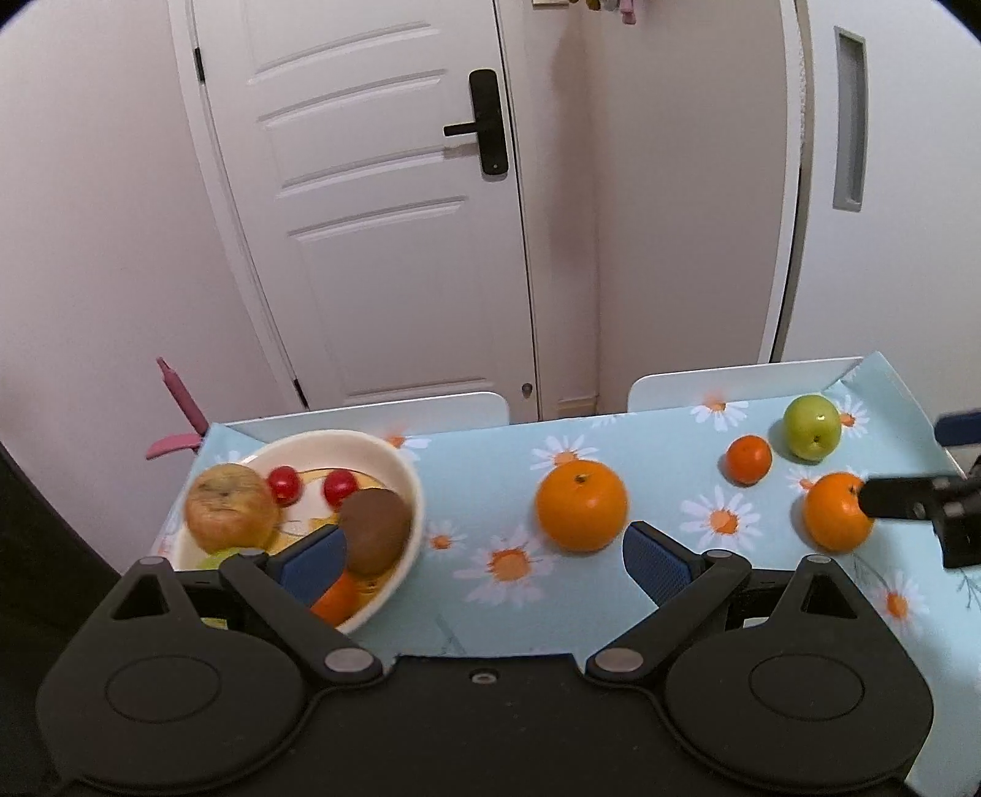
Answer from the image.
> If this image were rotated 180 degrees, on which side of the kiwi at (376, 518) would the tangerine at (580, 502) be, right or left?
left
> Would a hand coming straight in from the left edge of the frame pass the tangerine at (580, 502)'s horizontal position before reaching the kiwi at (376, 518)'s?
no
